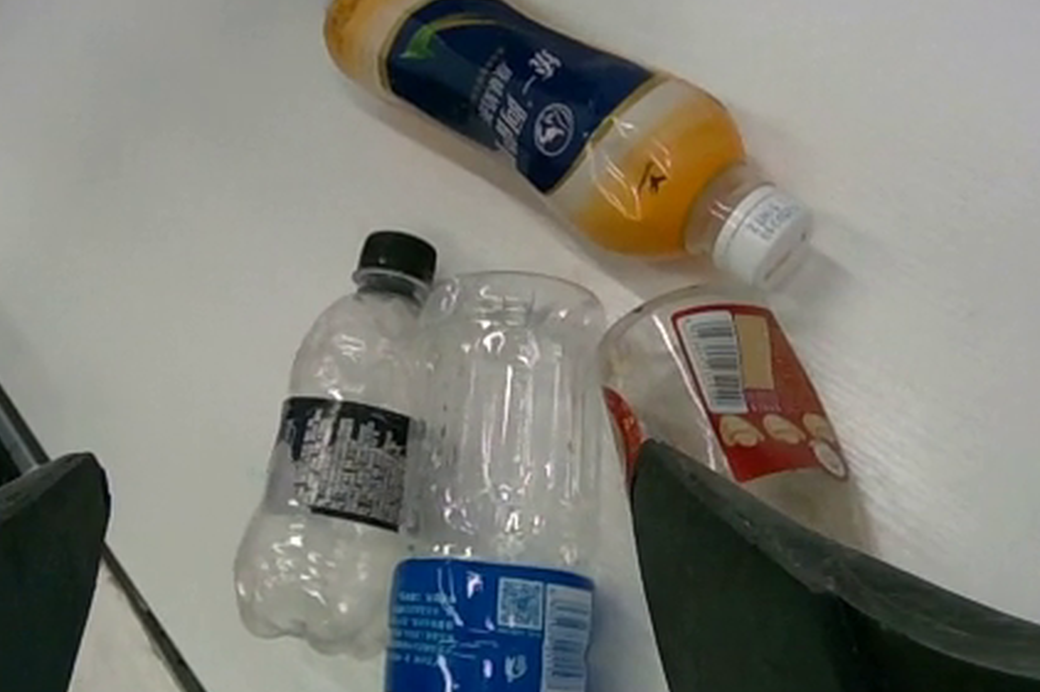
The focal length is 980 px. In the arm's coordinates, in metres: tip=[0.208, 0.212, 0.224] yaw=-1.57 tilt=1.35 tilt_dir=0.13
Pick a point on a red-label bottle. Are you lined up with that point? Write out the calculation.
Red-label bottle: pixel (743, 395)
Going straight down, the gripper lands at: (704, 640)
Gap right in the picture ≈ 0.032 m
Gap up in the picture ≈ 0.058 m
Picture right, in the arm's axes = (cos(yaw), sin(yaw)) = (cos(-1.57), sin(-1.57)) = (0.001, -1.000)
Picture up, in the arm's axes = (-sin(yaw), cos(yaw)) = (1.000, 0.001)
Move = gap right × picture right + gap up × picture up = 0.032 × (0.001, -1.000) + 0.058 × (1.000, 0.001) = (0.058, -0.032) m
Goal = tip + move = (0.208, 0.212) + (0.058, -0.032) = (0.266, 0.180) m
Length of the move = √(0.058² + (-0.032)²) = 0.066 m
Lined up (within 0.02 m)? 0.066 ≥ 0.02, so no
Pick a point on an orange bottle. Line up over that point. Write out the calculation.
Orange bottle: pixel (558, 112)
Going straight down, the gripper lands at: (704, 640)
Gap right in the picture ≈ -0.008 m
Gap up in the picture ≈ 0.164 m
Picture right, in the arm's axes = (cos(yaw), sin(yaw)) = (cos(-1.57), sin(-1.57)) = (0.001, -1.000)
Picture up, in the arm's axes = (-sin(yaw), cos(yaw)) = (1.000, 0.001)
Move = gap right × picture right + gap up × picture up = -0.008 × (0.001, -1.000) + 0.164 × (1.000, 0.001) = (0.164, 0.008) m
Goal = tip + move = (0.208, 0.212) + (0.164, 0.008) = (0.372, 0.220) m
Length of the move = √(0.164² + 0.008²) = 0.164 m
Already lined up (within 0.02 m)? 0.164 ≥ 0.02, so no
